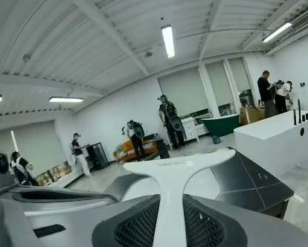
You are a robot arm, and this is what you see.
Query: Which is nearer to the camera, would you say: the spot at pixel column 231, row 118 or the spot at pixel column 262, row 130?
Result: spot at pixel column 262, row 130
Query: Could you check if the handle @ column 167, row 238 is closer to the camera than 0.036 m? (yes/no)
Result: No.
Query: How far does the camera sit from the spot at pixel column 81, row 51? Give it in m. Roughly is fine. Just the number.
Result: 1.9
